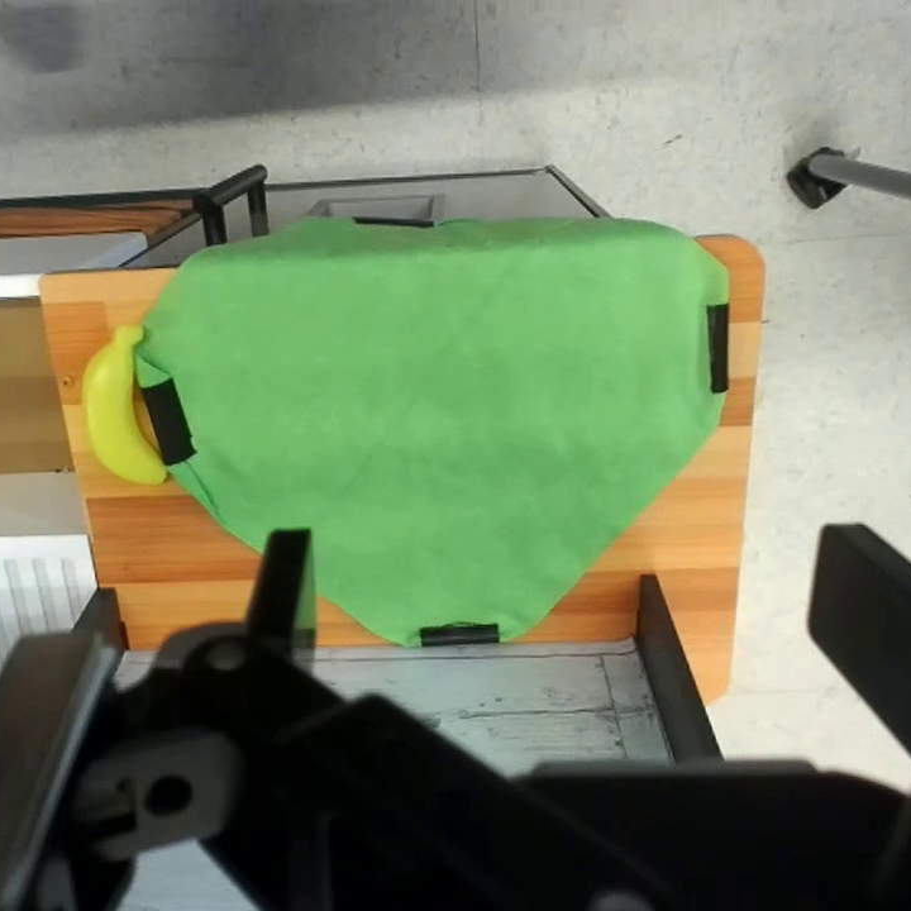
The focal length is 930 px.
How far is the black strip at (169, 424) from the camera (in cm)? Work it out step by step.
True span ≈ 4.7 cm
Opposite edges: (157, 384), (181, 460)
Span in the image = sqrt((181 - 157)^2 + (460 - 384)^2) = 80 px
Distance from the camera = focal length * true span / span in the image = 930 * 4.7 / 80 = 54.6 cm
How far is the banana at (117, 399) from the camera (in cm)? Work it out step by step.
True span ≈ 8.1 cm
Opposite edges: (108, 343), (131, 481)
Span in the image = sqrt((131 - 108)^2 + (481 - 343)^2) = 140 px
Distance from the camera = focal length * true span / span in the image = 930 * 8.1 / 140 = 53.8 cm
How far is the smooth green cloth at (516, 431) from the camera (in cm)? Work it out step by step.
True span ≈ 30.8 cm
Opposite edges: (191, 433), (712, 431)
Span in the image = sqrt((712 - 191)^2 + (433 - 431)^2) = 521 px
Distance from the camera = focal length * true span / span in the image = 930 * 30.8 / 521 = 55.0 cm
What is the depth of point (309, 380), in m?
0.539
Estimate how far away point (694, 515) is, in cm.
58.1
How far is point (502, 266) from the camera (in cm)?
51.8
